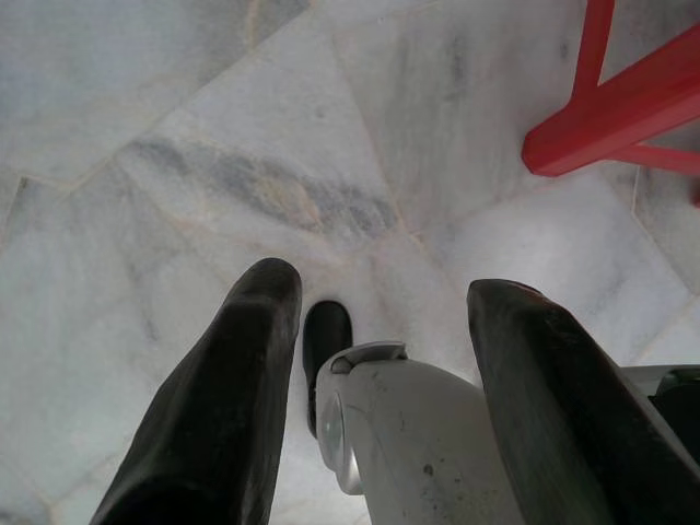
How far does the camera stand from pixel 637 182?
689 mm

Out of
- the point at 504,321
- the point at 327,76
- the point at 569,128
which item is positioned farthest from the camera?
the point at 327,76

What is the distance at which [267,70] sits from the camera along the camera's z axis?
637 mm

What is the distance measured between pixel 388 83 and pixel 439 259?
0.269m

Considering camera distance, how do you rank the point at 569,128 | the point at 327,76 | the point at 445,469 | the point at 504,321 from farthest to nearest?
the point at 327,76 > the point at 569,128 > the point at 445,469 > the point at 504,321

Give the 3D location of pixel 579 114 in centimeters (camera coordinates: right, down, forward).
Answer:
(28.5, -18.9, 55.7)

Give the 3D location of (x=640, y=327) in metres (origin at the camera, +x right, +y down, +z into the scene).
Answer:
(0.449, 0.098, 0.692)

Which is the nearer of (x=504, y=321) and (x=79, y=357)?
(x=504, y=321)

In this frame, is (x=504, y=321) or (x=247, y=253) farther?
(x=247, y=253)

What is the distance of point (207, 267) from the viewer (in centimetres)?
63.4

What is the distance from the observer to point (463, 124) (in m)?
0.662

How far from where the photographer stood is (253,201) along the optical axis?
0.637m

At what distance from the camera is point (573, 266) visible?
0.680 metres

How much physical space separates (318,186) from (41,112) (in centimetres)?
39.9

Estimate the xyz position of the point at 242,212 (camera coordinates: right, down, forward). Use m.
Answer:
(-0.158, -0.074, 0.636)

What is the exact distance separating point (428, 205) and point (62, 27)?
0.571 meters

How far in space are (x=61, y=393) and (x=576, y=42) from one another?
0.916 metres

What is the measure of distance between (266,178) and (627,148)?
47.8cm

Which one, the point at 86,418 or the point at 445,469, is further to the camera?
the point at 86,418

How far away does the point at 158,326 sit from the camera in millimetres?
631

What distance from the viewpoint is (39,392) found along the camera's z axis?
620 mm

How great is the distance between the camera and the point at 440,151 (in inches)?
25.95

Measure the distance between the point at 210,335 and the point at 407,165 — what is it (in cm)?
61.5
